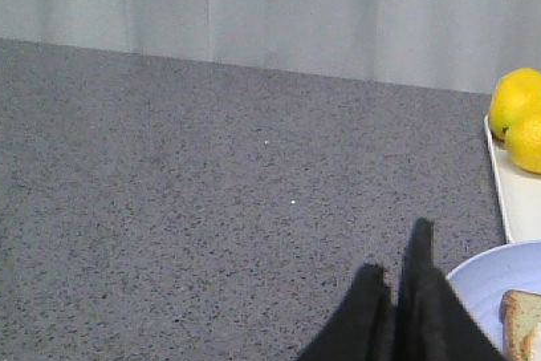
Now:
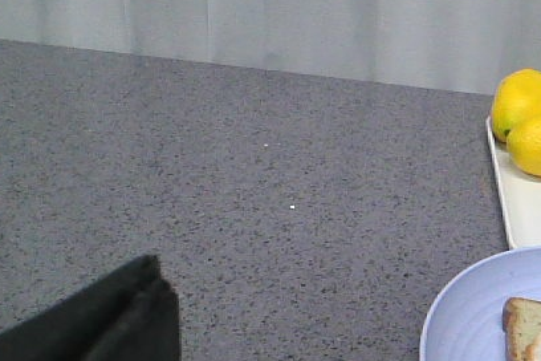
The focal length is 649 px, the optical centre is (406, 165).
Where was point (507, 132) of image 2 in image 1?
[505, 129]
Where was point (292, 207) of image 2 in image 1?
[292, 202]
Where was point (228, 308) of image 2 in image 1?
[230, 300]
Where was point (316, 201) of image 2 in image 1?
[316, 196]
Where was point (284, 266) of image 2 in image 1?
[285, 259]
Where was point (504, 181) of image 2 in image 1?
[502, 177]
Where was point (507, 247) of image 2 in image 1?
[505, 241]
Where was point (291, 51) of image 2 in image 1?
[291, 50]
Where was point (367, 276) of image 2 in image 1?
hidden
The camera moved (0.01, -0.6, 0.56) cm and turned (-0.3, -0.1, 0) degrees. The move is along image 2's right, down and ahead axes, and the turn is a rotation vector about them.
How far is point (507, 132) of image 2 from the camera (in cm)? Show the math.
In image 1: (505, 129)
Lens distortion: small
Corrected for the turn = (505, 129) rotated by (0.3, 0.1, 0) degrees = (506, 126)
Shift in y = 126 - 132 = -6 px, too small to triangulate
Depth ≈ 59.8 cm
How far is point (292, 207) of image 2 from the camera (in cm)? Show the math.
In image 1: (292, 202)
Lens distortion: small
Corrected for the turn = (292, 202) rotated by (0.3, 0.1, 0) degrees = (293, 199)
Shift in y = 199 - 207 = -8 px, too small to triangulate
Depth ≈ 49.1 cm
